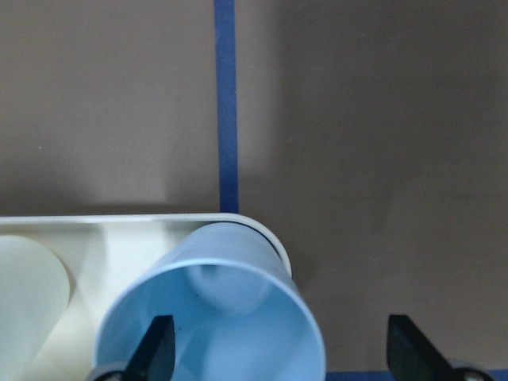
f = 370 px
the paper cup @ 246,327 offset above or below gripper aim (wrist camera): down 1.8 centimetres
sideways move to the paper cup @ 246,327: left 1.8 centimetres
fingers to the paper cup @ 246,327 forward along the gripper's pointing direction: 3.2 centimetres
